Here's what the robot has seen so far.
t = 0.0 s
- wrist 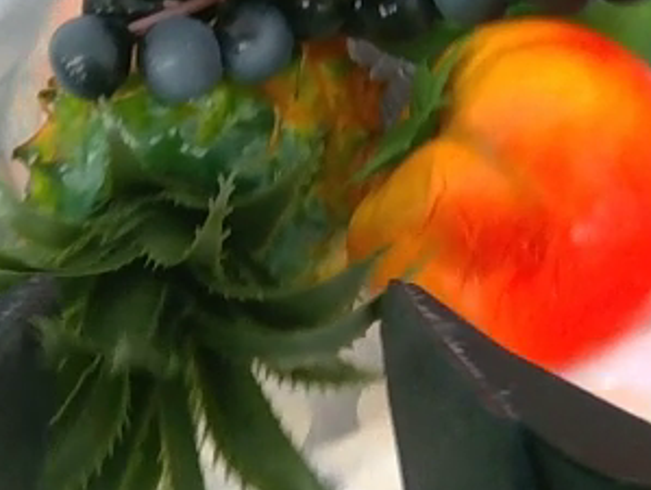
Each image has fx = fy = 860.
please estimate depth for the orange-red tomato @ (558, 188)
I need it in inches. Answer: About 6.5 inches
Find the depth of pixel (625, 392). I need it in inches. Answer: About 11.1 inches
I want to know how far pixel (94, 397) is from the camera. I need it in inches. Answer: About 6.3 inches
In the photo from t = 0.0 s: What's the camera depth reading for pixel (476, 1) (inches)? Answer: About 7.3 inches
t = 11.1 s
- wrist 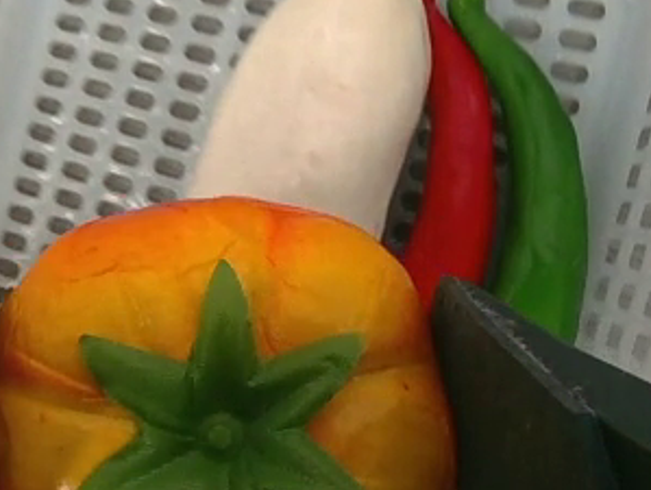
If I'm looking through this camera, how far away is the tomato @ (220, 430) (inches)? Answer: About 4.3 inches
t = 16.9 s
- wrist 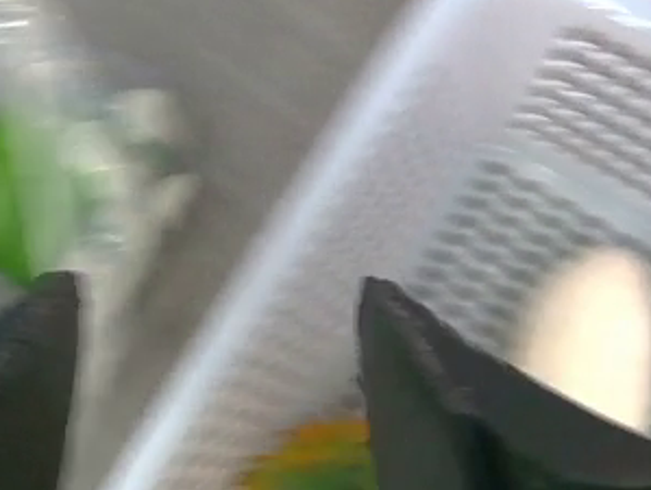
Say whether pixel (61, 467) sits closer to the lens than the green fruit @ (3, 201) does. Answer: Yes
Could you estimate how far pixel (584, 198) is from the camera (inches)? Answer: About 15.6 inches
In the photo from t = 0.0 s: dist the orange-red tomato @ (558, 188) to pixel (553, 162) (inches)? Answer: About 0.2 inches
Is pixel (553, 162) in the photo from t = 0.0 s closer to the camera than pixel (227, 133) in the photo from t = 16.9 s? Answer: Yes
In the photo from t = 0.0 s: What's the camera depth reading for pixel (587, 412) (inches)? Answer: About 3.7 inches
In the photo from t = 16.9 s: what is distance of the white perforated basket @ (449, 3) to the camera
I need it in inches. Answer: About 12.3 inches
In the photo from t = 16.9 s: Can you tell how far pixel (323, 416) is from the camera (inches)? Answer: About 15.0 inches
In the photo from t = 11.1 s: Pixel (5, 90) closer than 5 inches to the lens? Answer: No
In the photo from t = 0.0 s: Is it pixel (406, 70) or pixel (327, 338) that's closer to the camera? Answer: Pixel (327, 338)
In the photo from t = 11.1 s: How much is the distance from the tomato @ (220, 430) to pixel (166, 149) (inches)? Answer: About 6.9 inches
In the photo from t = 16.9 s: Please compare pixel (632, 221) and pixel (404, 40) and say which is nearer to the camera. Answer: Pixel (404, 40)
